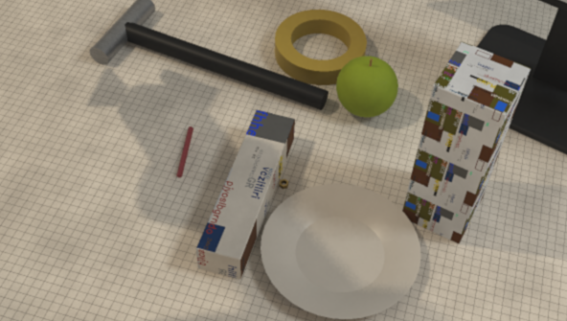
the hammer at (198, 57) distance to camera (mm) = 956
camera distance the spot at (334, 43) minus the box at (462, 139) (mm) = 303
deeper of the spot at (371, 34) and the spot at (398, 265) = spot at (371, 34)
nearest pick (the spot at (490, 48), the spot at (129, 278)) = spot at (129, 278)
